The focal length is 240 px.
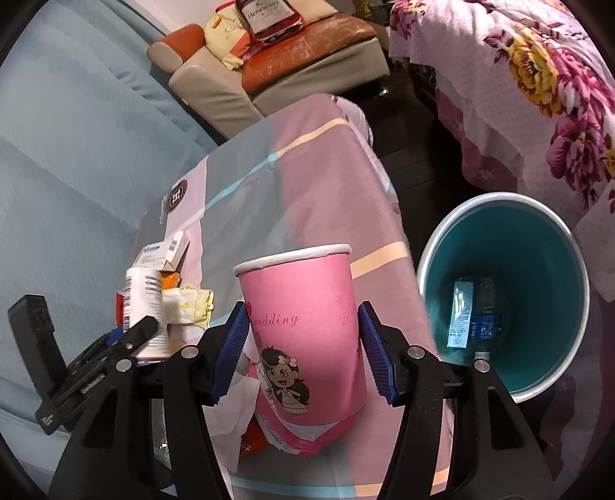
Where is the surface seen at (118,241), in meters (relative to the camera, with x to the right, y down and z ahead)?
(-0.514, -0.019, 0.507)

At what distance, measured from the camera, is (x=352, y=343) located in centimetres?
10.2

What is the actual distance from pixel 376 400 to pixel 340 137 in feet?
0.97

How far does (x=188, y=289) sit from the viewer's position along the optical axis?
0.30m

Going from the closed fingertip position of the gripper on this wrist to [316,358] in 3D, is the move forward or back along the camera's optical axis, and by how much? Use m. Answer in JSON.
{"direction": "back", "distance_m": 0.035}

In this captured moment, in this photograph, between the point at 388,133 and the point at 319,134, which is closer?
the point at 319,134

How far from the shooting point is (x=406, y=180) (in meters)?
0.81

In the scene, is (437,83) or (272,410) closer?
(272,410)

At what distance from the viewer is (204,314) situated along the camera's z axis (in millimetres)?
269

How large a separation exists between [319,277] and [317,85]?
105.7 cm

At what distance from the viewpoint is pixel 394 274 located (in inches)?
7.50

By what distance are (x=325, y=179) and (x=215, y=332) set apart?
0.720 feet

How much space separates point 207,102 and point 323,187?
3.151 feet

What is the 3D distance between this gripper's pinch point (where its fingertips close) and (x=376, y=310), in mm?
84

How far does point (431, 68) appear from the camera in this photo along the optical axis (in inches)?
14.79

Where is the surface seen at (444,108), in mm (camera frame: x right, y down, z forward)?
(365, -365, 457)

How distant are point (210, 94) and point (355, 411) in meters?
1.15

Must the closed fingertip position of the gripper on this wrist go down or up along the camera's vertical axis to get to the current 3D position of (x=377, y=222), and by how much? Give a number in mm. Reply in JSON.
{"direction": "up", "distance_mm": 60}

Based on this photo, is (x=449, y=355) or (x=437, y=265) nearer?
(x=437, y=265)

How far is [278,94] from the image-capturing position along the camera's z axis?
0.88 metres

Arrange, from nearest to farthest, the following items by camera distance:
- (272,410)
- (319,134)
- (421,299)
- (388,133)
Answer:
(272,410), (421,299), (319,134), (388,133)

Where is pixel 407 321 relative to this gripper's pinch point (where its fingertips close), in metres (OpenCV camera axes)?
(0.082, 0.022, 0.041)

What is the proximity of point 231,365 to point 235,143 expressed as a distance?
0.43m

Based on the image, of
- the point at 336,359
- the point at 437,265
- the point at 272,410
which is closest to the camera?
the point at 336,359

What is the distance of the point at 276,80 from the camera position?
0.83 m

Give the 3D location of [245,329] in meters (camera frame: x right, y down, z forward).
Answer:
(-0.029, 0.039, 0.108)

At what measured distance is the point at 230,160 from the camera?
395mm
